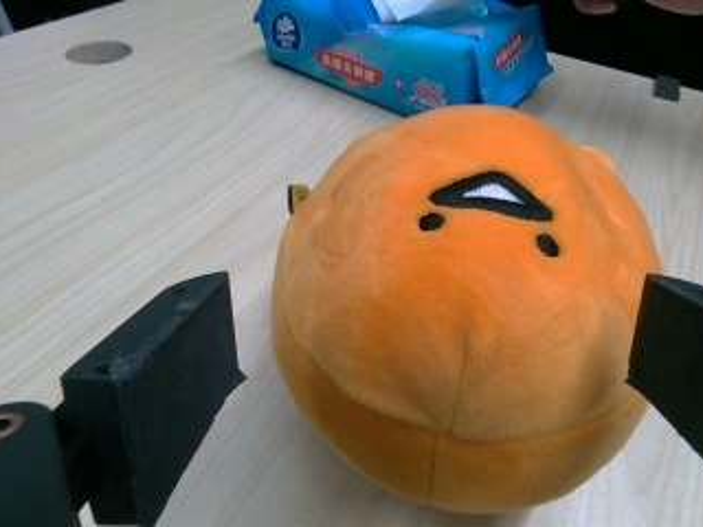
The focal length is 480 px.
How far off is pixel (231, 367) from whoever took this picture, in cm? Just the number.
9.8

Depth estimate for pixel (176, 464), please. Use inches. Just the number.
3.0

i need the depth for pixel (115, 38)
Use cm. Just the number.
43.2

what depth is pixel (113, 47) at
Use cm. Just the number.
41.7

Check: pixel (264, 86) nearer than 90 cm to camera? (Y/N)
Y

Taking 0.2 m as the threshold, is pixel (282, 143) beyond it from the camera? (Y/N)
Y

